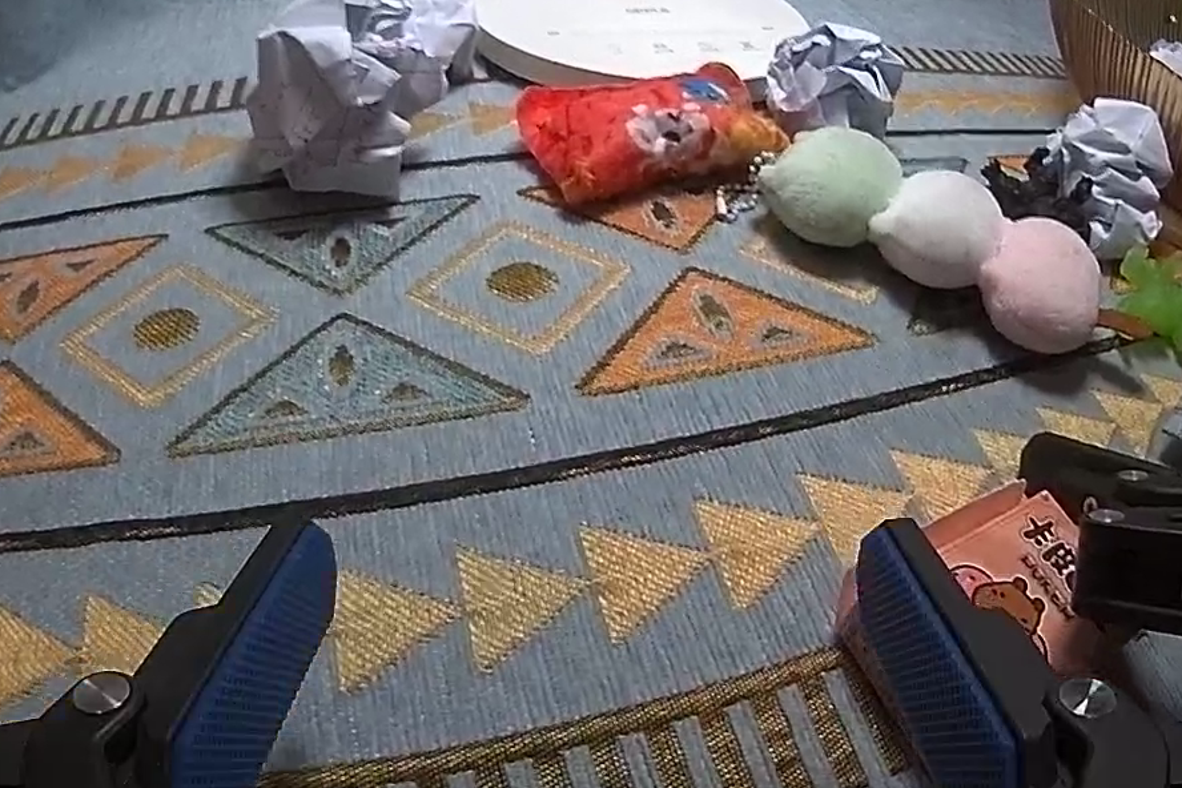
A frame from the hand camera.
1. Calculate the distance from the red snack packet at (600, 144) to the green toy at (1178, 306). [mm] No need to be exact. Reply in plain English.
The estimated distance from the green toy at (1178, 306) to the red snack packet at (600, 144) is 201 mm.
2. Roughly how long would you say the red snack packet at (600, 144) is in mm? No need to be exact. Reply in plain English.
The overall length of the red snack packet at (600, 144) works out to 74 mm.
